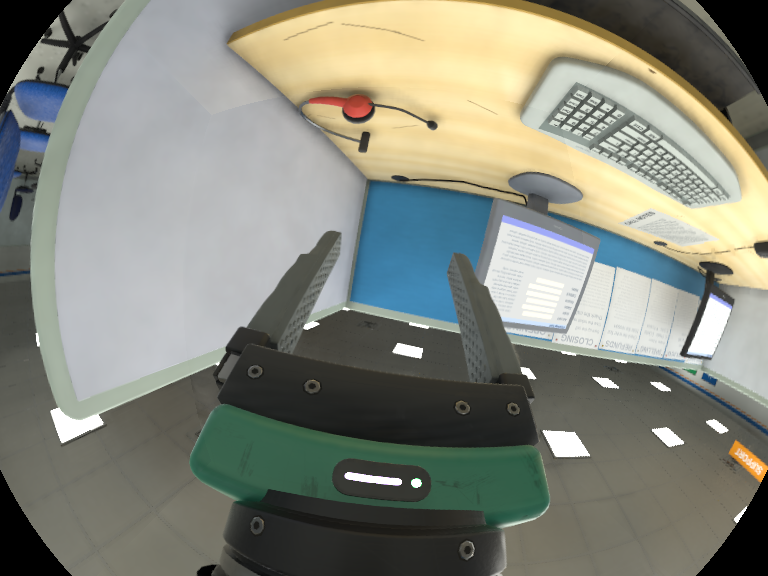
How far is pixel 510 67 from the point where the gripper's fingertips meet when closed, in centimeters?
26.8

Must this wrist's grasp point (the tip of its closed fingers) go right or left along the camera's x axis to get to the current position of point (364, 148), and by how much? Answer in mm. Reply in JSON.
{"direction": "left", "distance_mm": 46}

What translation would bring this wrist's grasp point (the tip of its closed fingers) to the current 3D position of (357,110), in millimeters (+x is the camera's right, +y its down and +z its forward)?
(-46, -234, 142)

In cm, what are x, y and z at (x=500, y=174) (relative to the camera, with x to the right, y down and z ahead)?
(28.0, -27.3, 53.1)

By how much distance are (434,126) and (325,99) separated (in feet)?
0.59

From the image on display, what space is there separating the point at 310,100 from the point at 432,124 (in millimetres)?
202

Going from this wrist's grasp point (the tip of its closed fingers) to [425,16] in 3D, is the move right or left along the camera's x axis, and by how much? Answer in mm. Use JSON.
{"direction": "right", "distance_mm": 33}

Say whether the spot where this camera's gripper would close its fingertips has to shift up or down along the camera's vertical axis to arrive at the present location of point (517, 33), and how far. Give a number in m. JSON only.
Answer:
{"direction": "up", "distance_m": 0.224}

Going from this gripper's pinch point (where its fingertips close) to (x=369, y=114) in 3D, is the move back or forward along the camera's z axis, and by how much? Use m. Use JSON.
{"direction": "forward", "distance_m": 0.157}

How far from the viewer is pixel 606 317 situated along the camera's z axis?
660 millimetres

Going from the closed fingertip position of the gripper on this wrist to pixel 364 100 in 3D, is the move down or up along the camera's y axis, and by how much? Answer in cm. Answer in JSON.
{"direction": "up", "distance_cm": 25.0}

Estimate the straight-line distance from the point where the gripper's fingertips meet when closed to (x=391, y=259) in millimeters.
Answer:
656

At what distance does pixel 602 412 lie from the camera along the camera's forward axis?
2.85 meters

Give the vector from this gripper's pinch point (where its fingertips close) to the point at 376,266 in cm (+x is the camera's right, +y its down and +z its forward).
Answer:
(-3.2, -4.7, 66.6)

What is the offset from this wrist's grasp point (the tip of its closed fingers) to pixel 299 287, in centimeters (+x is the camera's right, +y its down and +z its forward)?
(-4.4, 2.3, -6.2)

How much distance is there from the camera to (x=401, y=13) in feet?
0.48

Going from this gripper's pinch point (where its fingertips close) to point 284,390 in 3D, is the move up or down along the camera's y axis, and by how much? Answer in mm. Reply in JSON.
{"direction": "down", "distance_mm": 47}

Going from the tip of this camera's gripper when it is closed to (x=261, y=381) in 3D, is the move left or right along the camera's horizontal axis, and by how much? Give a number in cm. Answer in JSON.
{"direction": "left", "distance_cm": 3.7}

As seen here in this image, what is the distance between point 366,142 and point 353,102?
5.93 inches

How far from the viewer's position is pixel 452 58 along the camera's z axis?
0.20m
